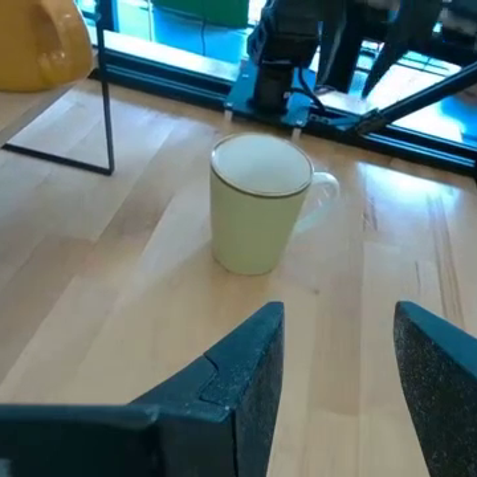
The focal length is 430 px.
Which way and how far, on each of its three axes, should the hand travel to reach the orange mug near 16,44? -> 0.221 m left, then 0.087 m up, then 0.251 m forward
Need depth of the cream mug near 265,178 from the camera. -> 0.373 m
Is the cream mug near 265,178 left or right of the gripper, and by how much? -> 0.039 m left
